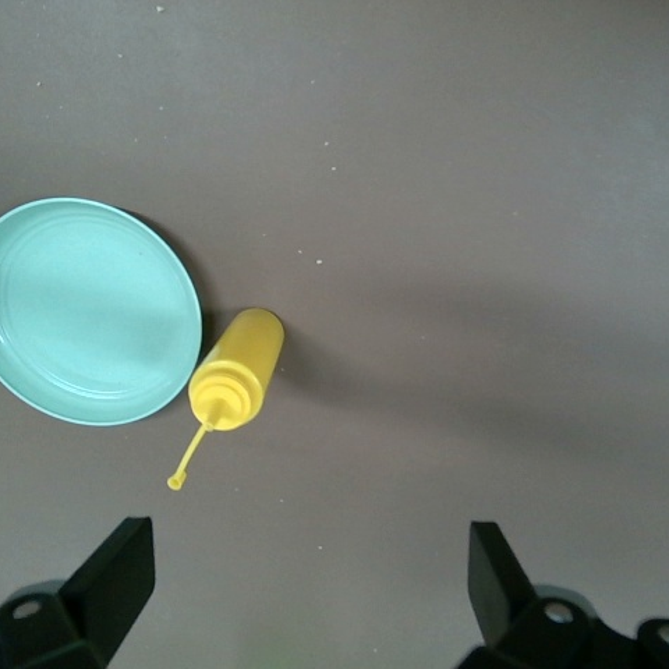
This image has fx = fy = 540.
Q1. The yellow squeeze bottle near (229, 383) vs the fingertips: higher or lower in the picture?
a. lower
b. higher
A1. b

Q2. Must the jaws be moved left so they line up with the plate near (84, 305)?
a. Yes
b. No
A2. a

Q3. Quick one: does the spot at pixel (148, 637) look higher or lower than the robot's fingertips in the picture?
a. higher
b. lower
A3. b

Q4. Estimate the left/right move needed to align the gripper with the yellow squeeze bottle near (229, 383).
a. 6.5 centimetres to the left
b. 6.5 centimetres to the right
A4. a

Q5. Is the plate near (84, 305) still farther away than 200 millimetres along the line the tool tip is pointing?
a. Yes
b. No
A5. a

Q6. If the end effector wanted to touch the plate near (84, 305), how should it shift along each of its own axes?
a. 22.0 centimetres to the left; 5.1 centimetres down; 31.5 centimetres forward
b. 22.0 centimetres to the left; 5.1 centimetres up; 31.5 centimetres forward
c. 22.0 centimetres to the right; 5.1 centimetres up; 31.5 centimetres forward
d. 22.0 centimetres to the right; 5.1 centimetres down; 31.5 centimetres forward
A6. b

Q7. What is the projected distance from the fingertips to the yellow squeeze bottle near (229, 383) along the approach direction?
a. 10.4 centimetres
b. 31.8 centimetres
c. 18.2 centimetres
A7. c

